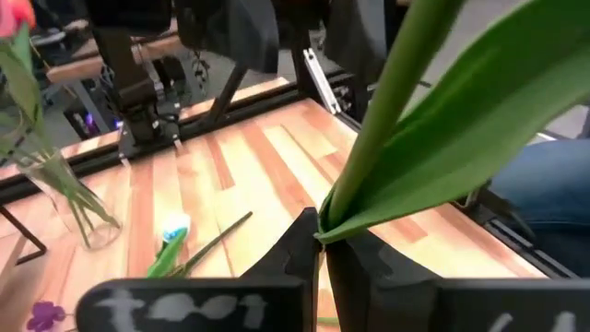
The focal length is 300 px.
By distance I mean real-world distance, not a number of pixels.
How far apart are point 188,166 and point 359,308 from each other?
53.0cm

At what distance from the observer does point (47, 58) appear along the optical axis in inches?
127.00

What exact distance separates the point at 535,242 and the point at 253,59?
34.9 cm

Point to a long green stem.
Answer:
[387, 102]

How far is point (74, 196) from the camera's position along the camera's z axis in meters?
0.39

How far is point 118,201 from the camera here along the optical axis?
50.0 centimetres

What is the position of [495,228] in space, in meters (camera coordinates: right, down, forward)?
(0.219, 0.065, 0.325)

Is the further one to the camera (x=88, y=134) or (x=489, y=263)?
(x=88, y=134)

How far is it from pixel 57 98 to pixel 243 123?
4.27m

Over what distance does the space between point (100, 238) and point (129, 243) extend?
44 millimetres

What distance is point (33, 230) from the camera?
1.573 ft

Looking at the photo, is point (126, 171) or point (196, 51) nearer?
point (196, 51)

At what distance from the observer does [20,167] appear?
34.1 cm

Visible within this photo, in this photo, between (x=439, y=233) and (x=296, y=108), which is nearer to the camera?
(x=439, y=233)

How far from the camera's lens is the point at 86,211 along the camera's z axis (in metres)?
0.40

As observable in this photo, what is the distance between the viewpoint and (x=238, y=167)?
1.697ft

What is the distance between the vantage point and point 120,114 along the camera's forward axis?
0.56m

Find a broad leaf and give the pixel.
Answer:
(479, 121)

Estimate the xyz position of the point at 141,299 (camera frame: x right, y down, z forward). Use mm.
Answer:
(-18, 15, 35)
